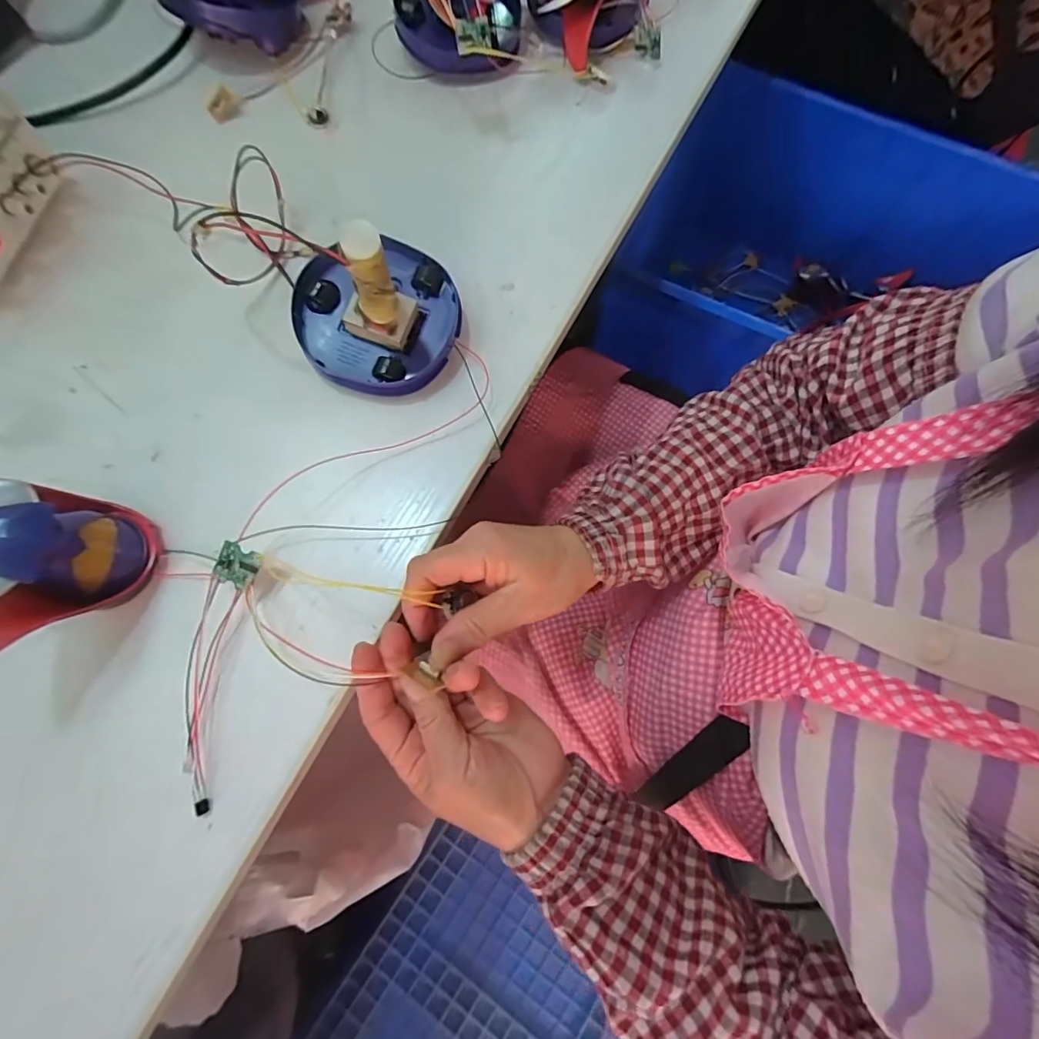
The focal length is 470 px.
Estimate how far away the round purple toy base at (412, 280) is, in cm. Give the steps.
Opposite edges: (290, 315), (462, 315)
True size ≈ 11.9 cm
Size in the image = 462 − 290 = 172 px
Distance from the camera = focal length × true size / size in the image = 470 × 11.9 / 172 = 32.5 cm
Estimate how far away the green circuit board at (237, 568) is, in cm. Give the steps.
Opposite edges: (218, 553), (257, 573)
True size ≈ 2.6 cm
Size in the image = √((257 − 218)² + (573 − 553)²) = 44 px
Distance from the camera = focal length × true size / size in the image = 470 × 2.6 / 44 = 27.8 cm
